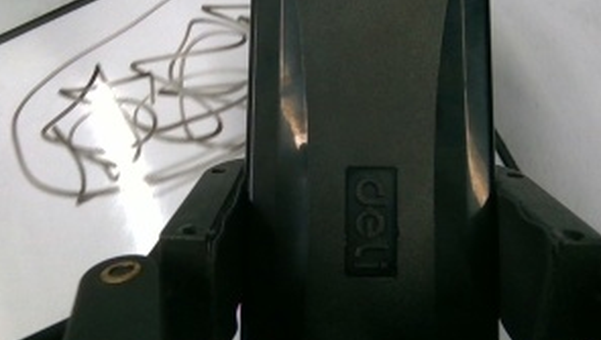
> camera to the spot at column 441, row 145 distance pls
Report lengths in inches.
3.0 inches
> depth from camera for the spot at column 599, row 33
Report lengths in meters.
0.140 meters
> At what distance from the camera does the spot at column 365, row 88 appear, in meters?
0.076 meters
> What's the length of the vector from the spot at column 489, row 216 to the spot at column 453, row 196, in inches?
0.3 inches
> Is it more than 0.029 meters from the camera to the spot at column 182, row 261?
Yes
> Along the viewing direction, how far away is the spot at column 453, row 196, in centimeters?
7.5 centimeters
